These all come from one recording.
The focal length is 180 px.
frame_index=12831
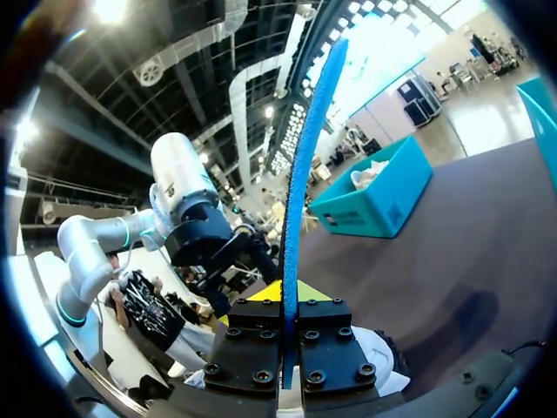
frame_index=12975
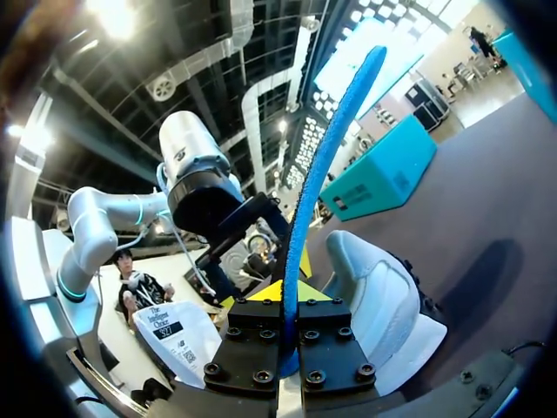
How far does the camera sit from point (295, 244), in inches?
Roughly 3.0 in.
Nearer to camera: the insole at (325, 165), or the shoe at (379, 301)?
The insole.
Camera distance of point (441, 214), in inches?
Roughly 8.3 in.
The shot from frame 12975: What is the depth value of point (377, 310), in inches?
Roughly 3.6 in.
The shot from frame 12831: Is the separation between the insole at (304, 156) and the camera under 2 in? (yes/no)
No.
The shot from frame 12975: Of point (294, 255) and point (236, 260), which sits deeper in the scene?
Point (236, 260).
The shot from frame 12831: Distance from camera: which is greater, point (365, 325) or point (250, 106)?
Point (250, 106).
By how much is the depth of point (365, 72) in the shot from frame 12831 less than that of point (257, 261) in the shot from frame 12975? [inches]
59.4 in.
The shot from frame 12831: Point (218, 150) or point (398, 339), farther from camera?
Point (218, 150).
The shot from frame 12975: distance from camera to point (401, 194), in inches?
Roughly 14.1 in.
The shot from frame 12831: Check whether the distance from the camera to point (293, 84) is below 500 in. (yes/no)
Yes.
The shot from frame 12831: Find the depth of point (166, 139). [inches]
Roughly 11.0 in.
